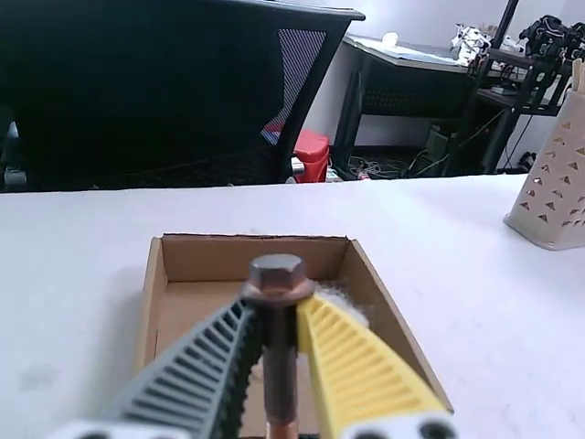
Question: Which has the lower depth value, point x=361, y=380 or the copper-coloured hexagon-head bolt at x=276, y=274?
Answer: point x=361, y=380

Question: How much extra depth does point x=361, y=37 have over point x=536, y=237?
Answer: 58.8 in

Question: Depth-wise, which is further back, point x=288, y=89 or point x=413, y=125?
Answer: point x=413, y=125

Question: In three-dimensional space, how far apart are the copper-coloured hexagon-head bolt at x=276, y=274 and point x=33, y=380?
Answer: 8.2 in

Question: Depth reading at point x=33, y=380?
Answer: 9.5 in

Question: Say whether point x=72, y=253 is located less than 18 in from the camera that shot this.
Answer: yes

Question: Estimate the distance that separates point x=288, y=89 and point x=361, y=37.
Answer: 56.0 in

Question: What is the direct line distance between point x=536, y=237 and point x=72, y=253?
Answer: 18.1 in

